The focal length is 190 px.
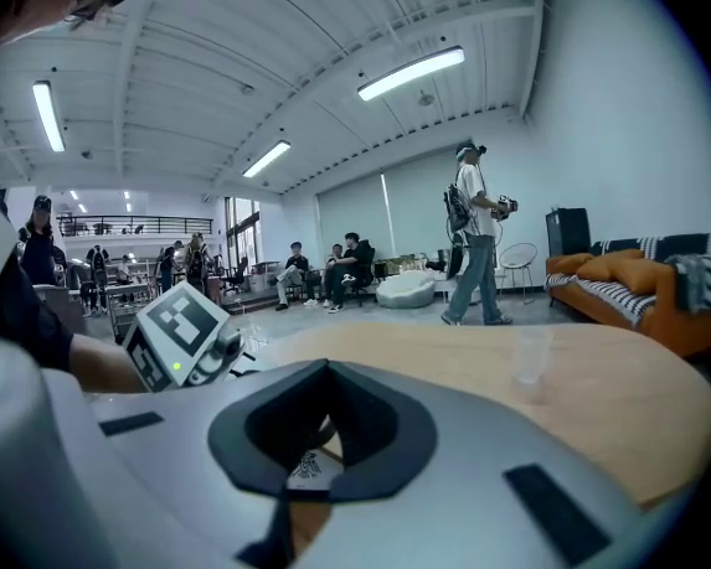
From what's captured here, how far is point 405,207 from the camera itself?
127.24 inches

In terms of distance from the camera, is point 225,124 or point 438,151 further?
point 438,151

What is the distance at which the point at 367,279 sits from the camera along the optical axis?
10.619 ft

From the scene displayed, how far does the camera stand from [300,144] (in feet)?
8.415

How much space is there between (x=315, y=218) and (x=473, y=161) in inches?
134.42

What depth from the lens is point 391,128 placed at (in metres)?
2.476

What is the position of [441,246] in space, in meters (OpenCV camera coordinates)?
(1.480, -0.643, 3.072)

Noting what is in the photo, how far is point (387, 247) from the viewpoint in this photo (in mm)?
3534

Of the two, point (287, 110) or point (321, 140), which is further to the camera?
point (321, 140)

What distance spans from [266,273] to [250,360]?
4798 mm

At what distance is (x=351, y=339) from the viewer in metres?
0.551

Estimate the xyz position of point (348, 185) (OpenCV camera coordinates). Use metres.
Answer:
(-0.127, -2.127, 3.695)

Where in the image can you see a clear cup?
(530, 358)

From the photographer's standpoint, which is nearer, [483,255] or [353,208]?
[483,255]

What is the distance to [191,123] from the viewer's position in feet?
4.526

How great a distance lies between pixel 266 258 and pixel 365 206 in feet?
10.968

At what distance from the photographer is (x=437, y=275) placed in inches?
116.18

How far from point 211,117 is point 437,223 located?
12.356ft
